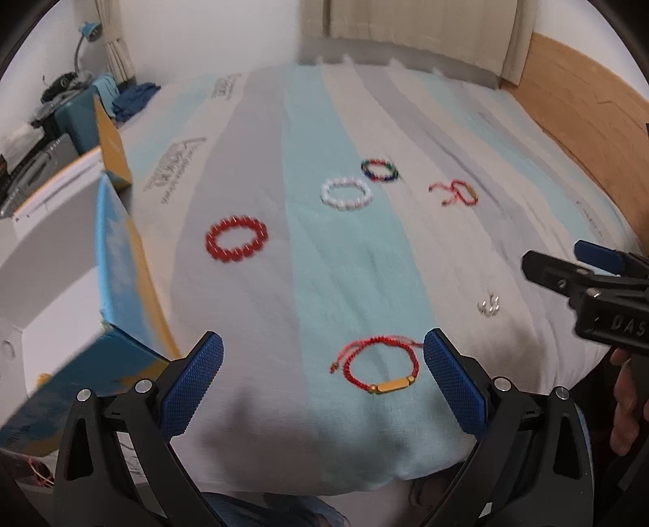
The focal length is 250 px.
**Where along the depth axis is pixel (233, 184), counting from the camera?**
358 millimeters

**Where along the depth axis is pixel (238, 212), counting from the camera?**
318 millimeters

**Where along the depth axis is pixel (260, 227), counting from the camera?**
298 millimeters

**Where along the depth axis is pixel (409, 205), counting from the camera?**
336 millimeters

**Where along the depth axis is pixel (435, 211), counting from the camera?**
333 millimeters

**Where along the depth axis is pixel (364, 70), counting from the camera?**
818 millimeters

